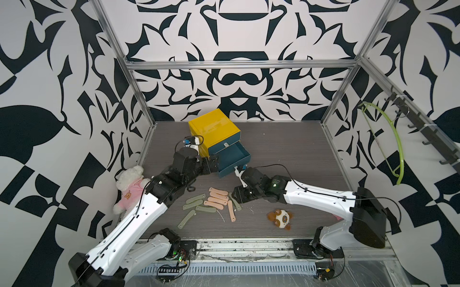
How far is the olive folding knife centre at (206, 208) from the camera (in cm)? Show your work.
Endpoints: (195, 207), (216, 210)
Physical size ≈ 10.0 cm
Size in the image = sqrt((216 - 195)^2 + (210 - 207)^2) = 21 px
Focal length ≈ 180 px
Distance = focal length * physical size / size in the image = 180 * 10.0 / 21 = 85.7 cm
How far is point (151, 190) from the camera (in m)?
0.49
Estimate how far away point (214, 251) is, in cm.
76.6
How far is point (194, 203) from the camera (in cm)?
87.5
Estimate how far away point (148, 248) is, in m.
0.57
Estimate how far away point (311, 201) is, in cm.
50.5
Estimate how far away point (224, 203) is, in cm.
87.8
